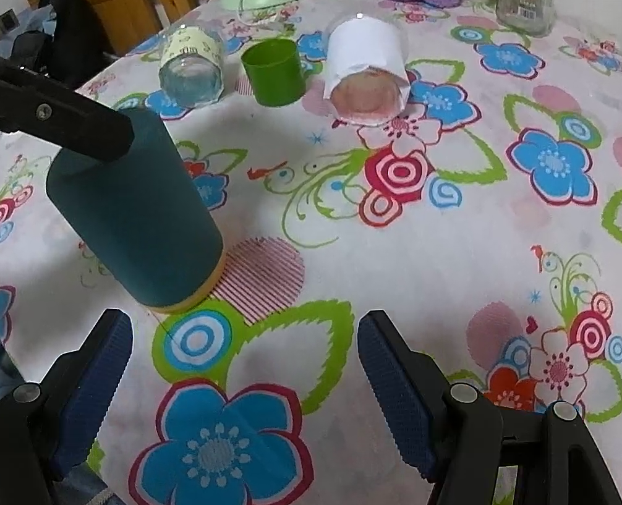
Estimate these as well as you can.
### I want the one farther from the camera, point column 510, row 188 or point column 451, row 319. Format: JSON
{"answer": "point column 510, row 188"}

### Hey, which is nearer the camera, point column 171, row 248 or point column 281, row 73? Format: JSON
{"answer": "point column 171, row 248"}

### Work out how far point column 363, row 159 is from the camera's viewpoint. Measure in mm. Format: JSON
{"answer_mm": 269}

